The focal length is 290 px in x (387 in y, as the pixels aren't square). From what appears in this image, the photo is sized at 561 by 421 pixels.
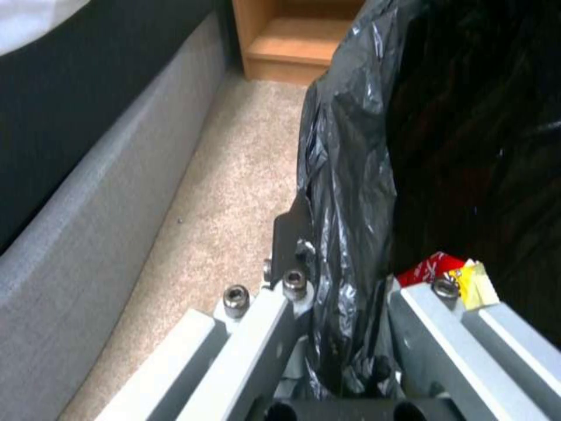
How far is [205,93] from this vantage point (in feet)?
2.319

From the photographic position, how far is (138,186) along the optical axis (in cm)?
48.2

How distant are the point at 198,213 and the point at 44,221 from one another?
0.838 feet

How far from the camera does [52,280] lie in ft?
1.147

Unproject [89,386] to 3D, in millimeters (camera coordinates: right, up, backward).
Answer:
(-277, -189, -407)

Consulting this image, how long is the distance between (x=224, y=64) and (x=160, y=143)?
0.360m

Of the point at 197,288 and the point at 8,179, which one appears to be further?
the point at 197,288

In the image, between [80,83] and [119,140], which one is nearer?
[80,83]

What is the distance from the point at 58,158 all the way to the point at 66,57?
0.098 meters

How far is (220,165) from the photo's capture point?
642mm

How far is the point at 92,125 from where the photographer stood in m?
0.403

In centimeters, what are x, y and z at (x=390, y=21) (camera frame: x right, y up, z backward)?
(4.3, 5.6, -11.0)

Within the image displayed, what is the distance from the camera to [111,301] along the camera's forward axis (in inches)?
17.48

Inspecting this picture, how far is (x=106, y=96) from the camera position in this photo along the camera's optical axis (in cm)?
41.5

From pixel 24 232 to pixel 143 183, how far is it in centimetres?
18.1

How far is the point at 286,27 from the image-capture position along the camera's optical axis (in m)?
0.842

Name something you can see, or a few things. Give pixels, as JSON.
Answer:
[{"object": "red-and-white packet", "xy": [429, 271]}]

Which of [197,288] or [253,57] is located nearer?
[197,288]
